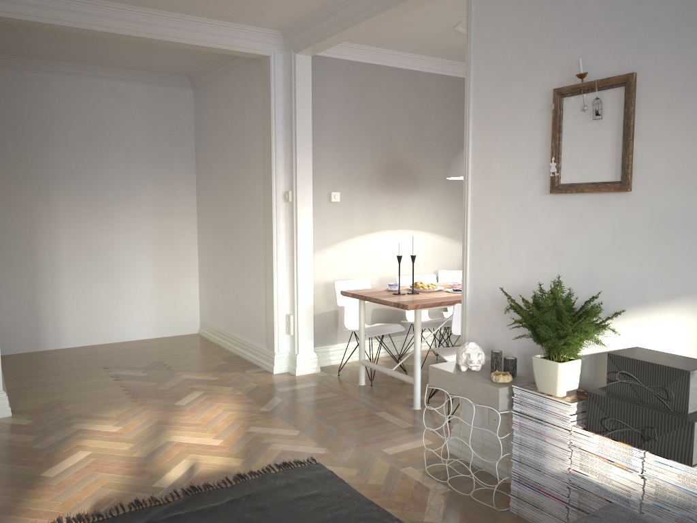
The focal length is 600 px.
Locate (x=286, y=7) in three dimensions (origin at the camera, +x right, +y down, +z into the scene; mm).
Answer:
(-436, -1847, 4226)

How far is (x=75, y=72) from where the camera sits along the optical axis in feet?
19.3

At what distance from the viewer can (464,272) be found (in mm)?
3284

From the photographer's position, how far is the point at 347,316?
5084 millimetres

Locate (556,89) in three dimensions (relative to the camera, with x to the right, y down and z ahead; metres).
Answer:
(0.93, -0.81, 2.70)

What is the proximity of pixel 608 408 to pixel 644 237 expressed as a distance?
2.27 ft

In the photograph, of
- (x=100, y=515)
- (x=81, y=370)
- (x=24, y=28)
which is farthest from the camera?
(x=81, y=370)

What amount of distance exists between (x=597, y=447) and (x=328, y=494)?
4.17 ft

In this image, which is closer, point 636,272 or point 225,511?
point 636,272

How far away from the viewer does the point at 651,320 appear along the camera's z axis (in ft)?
7.89

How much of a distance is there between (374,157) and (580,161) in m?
3.00

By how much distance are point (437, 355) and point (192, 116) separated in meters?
3.65

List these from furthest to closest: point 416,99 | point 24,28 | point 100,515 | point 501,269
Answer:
1. point 416,99
2. point 24,28
3. point 501,269
4. point 100,515

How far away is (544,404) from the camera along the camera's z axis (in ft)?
8.37

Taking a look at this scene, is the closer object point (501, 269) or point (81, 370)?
point (501, 269)

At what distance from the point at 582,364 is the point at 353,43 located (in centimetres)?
362

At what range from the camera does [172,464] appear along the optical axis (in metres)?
3.27

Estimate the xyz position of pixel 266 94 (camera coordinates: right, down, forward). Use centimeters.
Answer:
(-67, -145, 497)

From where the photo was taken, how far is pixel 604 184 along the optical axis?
2.52 metres

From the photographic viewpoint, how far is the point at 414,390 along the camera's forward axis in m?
4.16

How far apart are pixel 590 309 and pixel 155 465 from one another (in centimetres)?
236

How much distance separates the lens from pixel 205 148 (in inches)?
249

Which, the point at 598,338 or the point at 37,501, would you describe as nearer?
the point at 598,338
